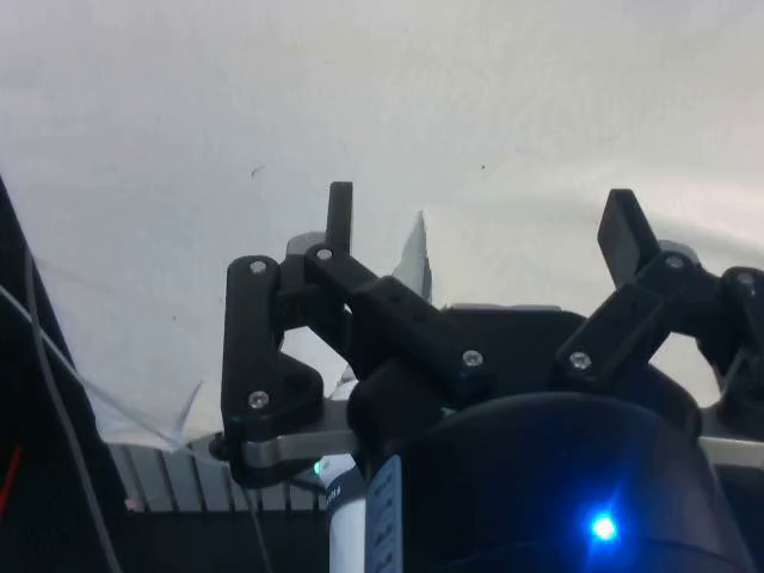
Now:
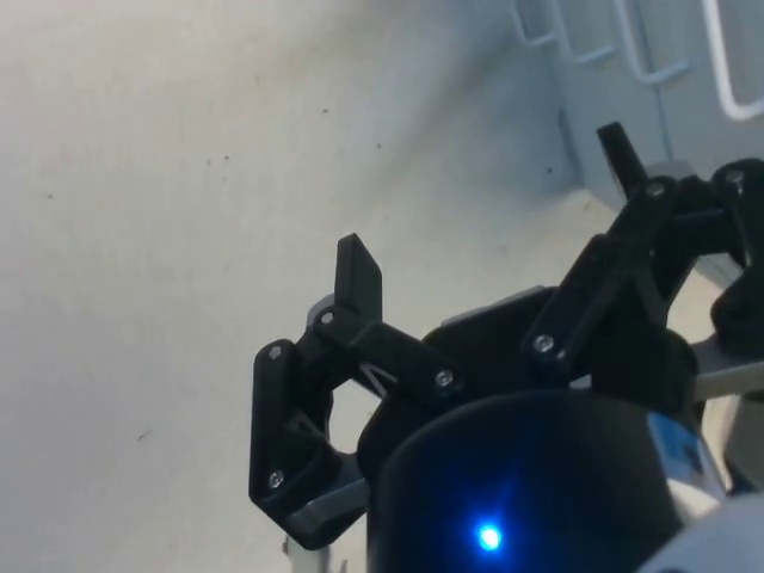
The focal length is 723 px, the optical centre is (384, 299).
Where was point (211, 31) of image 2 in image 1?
out of view
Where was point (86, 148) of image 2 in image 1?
out of view
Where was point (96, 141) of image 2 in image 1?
out of view
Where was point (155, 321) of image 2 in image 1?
[264, 51]
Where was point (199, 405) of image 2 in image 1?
[309, 145]
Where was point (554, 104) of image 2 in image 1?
out of view
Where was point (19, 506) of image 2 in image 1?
[142, 229]
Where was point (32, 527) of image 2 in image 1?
[155, 249]
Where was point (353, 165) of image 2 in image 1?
out of view
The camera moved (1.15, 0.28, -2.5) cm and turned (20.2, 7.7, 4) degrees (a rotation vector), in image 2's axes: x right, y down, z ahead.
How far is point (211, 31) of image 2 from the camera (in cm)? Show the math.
Same point in image 1: out of view, so can't triangulate
Estimated depth ≈ 51.2 cm
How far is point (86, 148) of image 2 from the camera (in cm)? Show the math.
Same point in image 1: out of view, so can't triangulate
Estimated depth ≈ 53.3 cm
